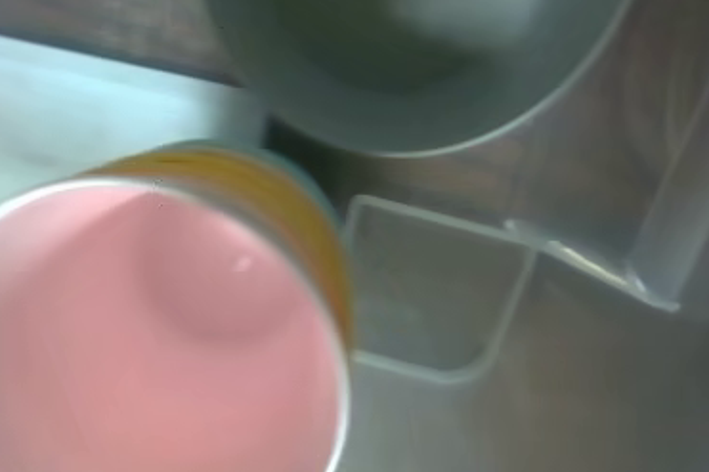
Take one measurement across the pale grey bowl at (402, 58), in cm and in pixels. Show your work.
Actual size ≈ 9.7 cm
Edge pixels: (234, 61), (589, 61)
Size in the image = 589 - 234 = 355 px
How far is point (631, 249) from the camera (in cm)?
24.9
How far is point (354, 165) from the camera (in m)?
0.25
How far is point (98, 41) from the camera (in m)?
0.24
